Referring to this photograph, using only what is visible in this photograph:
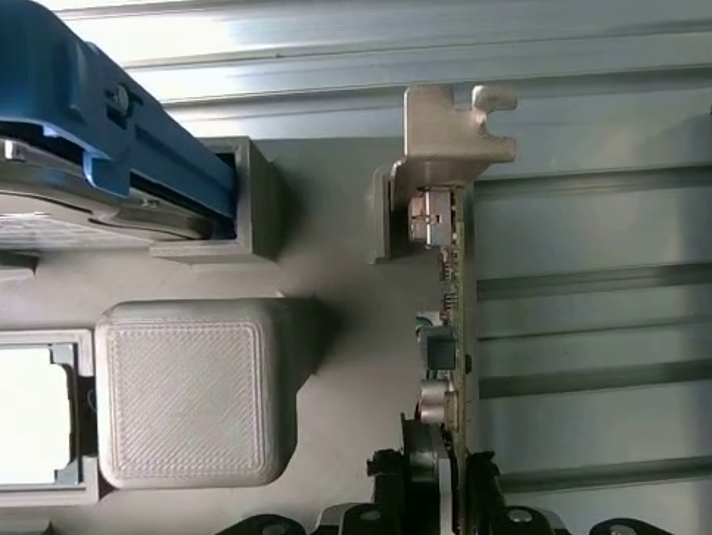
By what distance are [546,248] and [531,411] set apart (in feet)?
0.217

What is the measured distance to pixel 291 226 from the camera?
22.9 cm

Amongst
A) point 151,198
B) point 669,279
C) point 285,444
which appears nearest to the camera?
point 285,444

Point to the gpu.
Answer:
[447, 295]

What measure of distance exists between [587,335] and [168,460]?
18.5cm

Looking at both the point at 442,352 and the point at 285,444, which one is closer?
the point at 285,444

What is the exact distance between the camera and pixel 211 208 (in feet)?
0.565

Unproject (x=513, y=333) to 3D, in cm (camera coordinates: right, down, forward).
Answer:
(6.3, 2.7, 22.9)

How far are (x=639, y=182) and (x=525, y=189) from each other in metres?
0.046

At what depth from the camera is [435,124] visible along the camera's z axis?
12.1cm

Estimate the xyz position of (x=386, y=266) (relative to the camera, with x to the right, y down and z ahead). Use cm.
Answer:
(1.2, 0.0, 22.7)

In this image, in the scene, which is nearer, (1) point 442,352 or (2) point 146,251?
(1) point 442,352

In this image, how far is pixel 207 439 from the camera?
0.087 metres

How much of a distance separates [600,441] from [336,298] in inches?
4.77

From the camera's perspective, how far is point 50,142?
9.3 cm

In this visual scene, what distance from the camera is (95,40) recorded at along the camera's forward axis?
24.2cm

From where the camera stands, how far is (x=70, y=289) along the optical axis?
0.760 ft

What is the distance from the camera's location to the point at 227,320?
0.287 feet
